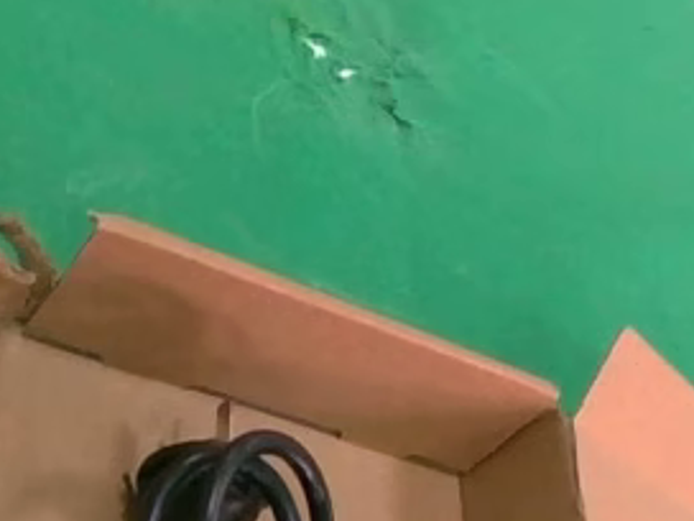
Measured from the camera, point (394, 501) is 35 centimeters away.
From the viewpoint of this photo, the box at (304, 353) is 31 centimeters away.
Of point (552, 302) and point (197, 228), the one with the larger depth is point (552, 302).
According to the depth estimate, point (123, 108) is 37 centimeters from the camera.
